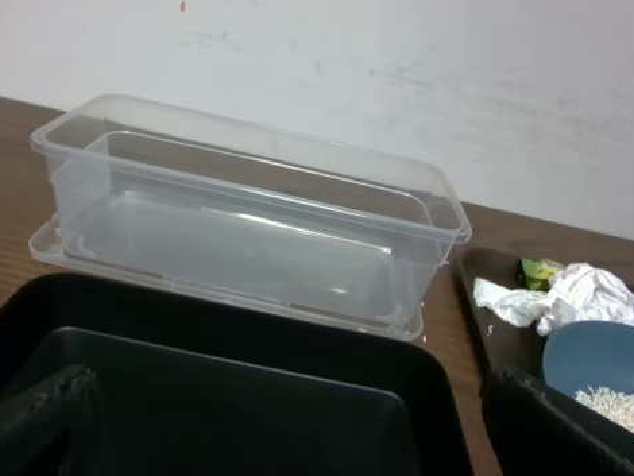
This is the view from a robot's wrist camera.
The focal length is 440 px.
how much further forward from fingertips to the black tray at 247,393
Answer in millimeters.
136 mm
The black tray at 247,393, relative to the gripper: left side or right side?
left
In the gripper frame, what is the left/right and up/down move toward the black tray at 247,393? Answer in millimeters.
left: 27 mm, then down: 142 mm
